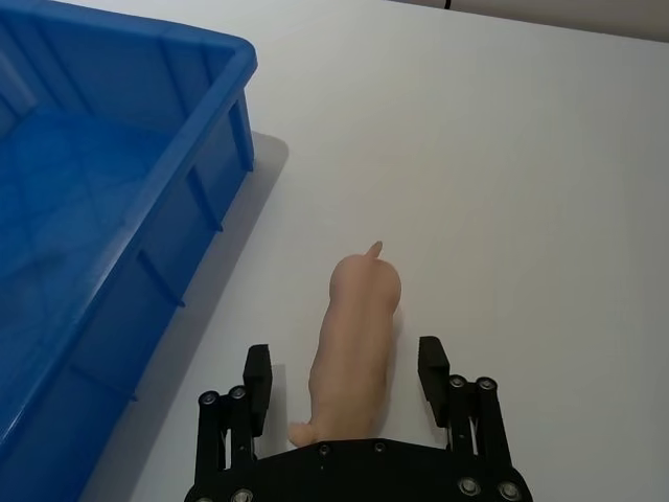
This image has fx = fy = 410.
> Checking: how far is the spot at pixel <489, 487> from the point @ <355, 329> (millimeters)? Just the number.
67
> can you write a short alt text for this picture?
a black robot gripper reaches around a soft-looking tan object on a white surface, beside a blue plastic bin.
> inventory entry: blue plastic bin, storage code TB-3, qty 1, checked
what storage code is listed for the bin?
the storage code listed is TB-3.
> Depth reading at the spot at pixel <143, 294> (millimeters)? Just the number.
168
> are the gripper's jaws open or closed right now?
the jaws are open, with a gap between them.
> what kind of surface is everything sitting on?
a plain white tabletop
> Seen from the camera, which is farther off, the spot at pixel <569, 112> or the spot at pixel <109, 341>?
spot at pixel <569, 112>
